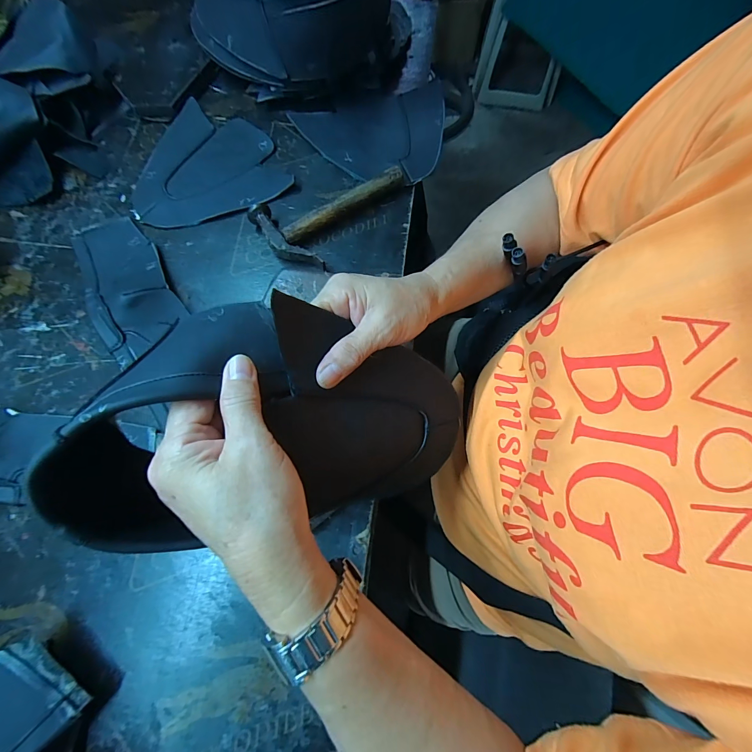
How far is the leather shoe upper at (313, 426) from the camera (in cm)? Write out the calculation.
Endpoints: (27, 494), (448, 379)
Real size ~ 32.3 cm
Size in pixels = sqrt((448 - 27)**2 + (494 - 379)**2) = 436 px
Focal length ~ 340 px
Distance from the camera = focal length * real size / size in pixels = 340 * 32.3 / 436 = 25.2 cm
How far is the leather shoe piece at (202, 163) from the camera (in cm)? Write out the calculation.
Endpoints: (136, 183), (294, 182)
Real size ~ 21.5 cm
Size in pixels = sqrt((294 - 136)**2 + (183 - 182)**2) = 158 px
Distance from the camera = focal length * real size / size in pixels = 340 * 21.5 / 158 = 46.3 cm
